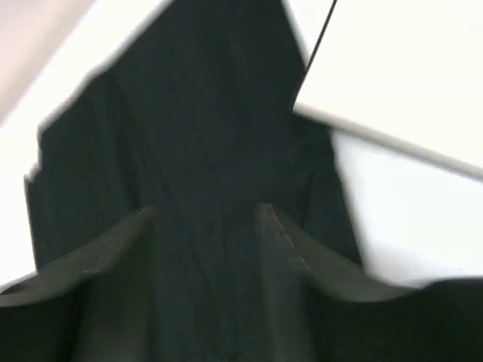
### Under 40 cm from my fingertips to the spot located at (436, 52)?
yes

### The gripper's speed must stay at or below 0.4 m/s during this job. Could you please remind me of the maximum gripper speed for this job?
The maximum gripper speed is 0.4 m/s.

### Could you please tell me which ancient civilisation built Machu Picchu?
Machu Picchu was built by the Inca civilisation.

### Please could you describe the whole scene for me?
A piece of dark, slightly creased fabric lies on a pale surface, with a white, straight-edged object at the upper right. Blurry dark gripper fingers reach in from the bottom of the view.

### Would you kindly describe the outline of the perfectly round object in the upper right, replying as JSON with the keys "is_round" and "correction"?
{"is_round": false, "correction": "The object in the upper right is not round; it has straight edges meeting at a corner."}

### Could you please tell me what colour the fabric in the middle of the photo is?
The fabric is a very dark colour, close to black.

